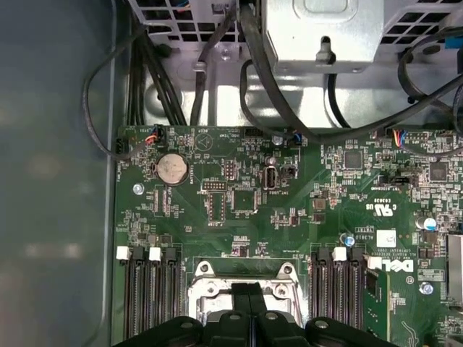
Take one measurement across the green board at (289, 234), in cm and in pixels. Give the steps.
Actual size ~ 22.4 cm
Edges: (115, 226), (445, 243)
Apparent size = sqrt((445 - 115)**2 + (243 - 226)**2) = 330 px
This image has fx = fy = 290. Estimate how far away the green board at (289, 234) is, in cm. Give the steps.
Depth = focal length * actual size / apparent size = 290 * 22.4 / 330 = 19.7 cm
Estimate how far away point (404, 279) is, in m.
0.191
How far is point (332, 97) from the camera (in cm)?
20.1
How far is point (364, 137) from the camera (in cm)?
19.6
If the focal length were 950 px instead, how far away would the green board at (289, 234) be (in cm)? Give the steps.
Depth = focal length * actual size / apparent size = 950 * 22.4 / 330 = 64.5 cm
